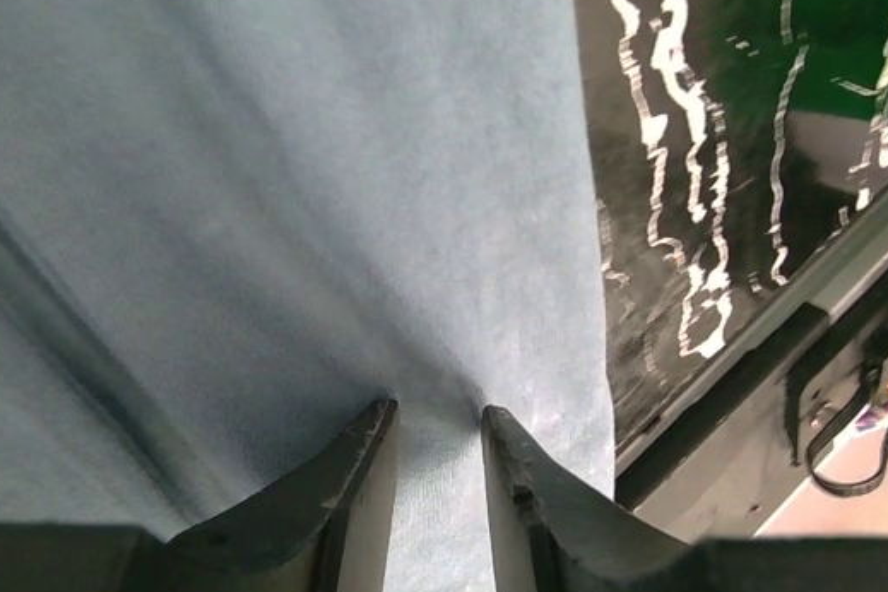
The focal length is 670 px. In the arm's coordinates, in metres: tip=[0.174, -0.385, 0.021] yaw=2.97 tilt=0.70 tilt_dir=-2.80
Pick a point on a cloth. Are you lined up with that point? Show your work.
Cloth: pixel (283, 146)
Spot straight below the gripper: (418, 407)
Offset right in the picture: about -0.025 m
Offset up in the picture: about 0.064 m
Picture right, in the arm's axes = (cos(yaw), sin(yaw)) = (cos(2.97), sin(2.97)) = (-0.985, 0.171)
Picture up, in the arm's axes = (-sin(yaw), cos(yaw)) = (-0.171, -0.985)
Move = offset right * picture right + offset up * picture up = -0.025 * (-0.985, 0.171) + 0.064 * (-0.171, -0.985) = (0.014, -0.067) m
Target = tip + move = (0.174, -0.385) + (0.014, -0.067) = (0.188, -0.452) m
Length of the move = sqrt(0.014^2 + (-0.067)^2) = 0.068 m
Lined up (within 0.02 m)? 0.068 >= 0.02, so no
